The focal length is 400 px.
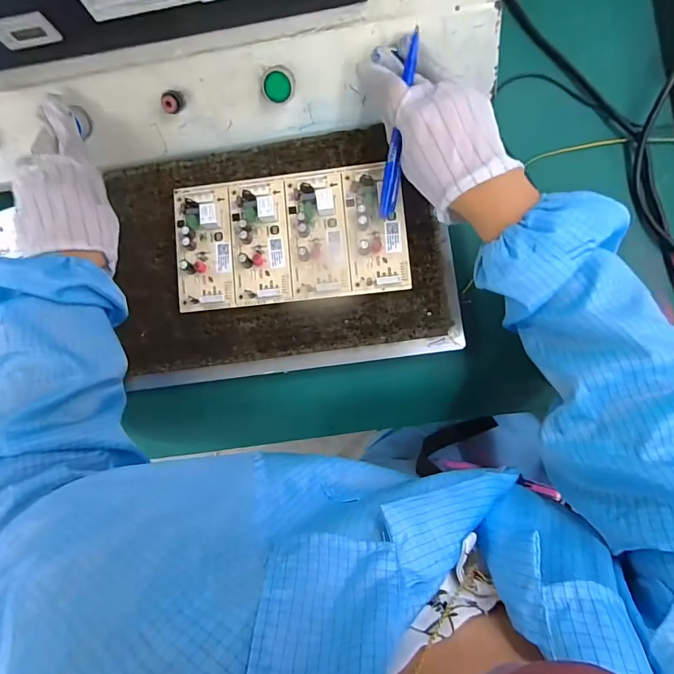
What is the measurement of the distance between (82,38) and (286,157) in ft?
0.64

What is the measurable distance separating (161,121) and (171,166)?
0.133ft

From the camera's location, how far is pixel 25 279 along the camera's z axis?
0.982 feet

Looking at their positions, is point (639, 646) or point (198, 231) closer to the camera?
point (639, 646)

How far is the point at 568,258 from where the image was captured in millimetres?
257

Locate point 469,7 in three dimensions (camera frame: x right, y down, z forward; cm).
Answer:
(11.2, -27.9, 33.6)

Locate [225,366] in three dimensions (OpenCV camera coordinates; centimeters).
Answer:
(-11.0, 2.9, 39.2)

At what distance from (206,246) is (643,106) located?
1.490ft

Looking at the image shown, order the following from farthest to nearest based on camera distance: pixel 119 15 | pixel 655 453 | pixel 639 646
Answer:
1. pixel 119 15
2. pixel 655 453
3. pixel 639 646

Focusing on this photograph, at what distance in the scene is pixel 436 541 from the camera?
0.22 meters

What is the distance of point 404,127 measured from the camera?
30.2cm

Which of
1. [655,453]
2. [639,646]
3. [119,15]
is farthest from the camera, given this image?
[119,15]

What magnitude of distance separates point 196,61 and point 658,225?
0.45 metres

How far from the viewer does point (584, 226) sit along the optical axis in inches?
9.99

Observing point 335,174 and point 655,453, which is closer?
point 655,453

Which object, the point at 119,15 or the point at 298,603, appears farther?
the point at 119,15

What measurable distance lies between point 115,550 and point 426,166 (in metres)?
0.33

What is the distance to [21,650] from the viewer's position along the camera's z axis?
193 millimetres

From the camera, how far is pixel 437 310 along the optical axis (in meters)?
0.37

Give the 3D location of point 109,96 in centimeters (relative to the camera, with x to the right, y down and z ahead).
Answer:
(-21.2, -22.4, 36.9)

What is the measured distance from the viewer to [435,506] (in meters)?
0.24

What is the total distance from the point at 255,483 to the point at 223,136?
320mm

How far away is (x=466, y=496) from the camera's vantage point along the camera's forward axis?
24.7cm
